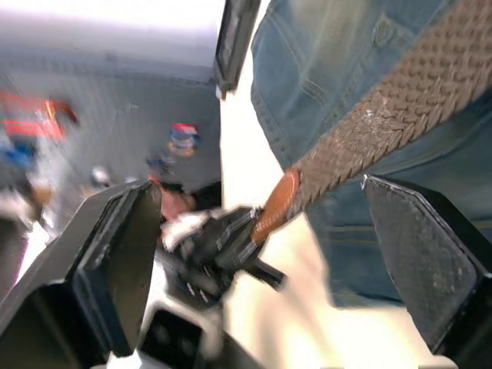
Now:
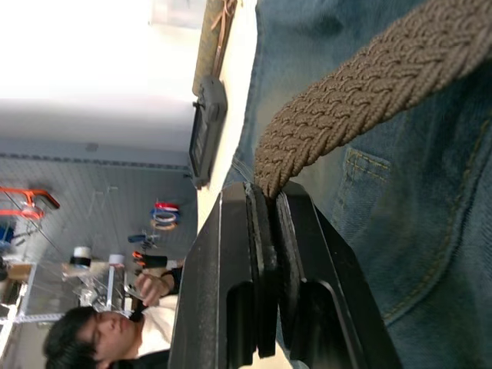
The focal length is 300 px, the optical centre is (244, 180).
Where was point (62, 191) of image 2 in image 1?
[82, 109]
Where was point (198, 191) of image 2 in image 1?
[222, 103]
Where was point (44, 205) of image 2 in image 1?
[65, 121]
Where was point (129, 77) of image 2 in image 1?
out of view
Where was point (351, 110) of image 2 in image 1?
moved
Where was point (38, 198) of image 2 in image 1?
[59, 113]
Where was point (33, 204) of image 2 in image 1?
[54, 121]
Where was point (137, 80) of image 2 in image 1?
out of view
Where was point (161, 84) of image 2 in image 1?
out of view
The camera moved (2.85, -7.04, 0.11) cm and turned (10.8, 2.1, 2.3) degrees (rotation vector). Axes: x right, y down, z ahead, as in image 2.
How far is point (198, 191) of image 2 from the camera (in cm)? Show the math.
Match in image 1: (222, 103)
Lens distortion: small
Without the rotation = (222, 103) rotated by (-10.8, -2.1, -2.3) degrees = (210, 162)
Parallax in y = 162 - 191 = -29 px
Pixels from centre = 162 - 180 = -18 px
Depth = (focal length * move down - pixels from centre * move ahead) / parallax = (300 * (-7.04) - (-18) * 0.11) / (-29) = (-2112 - (-1.98)) / (-29) = -2110.02 / (-29) = 72.8 cm
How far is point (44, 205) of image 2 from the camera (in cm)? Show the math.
Match in image 1: (65, 121)
Lens distortion: small
Without the rotation = (65, 121) rotated by (-10.8, -2.1, -2.3) degrees = (52, 185)
Parallax in y = 185 - 205 = -20 px
Pixels from centre = 185 - 180 = 5 px
Depth = (focal length * move down - pixels from centre * move ahead) / parallax = (300 * (-7.04) - 5 * 0.11) / (-20) = (-2112 - 0.55) / (-20) = -2112.55 / (-20) = 105.6 cm
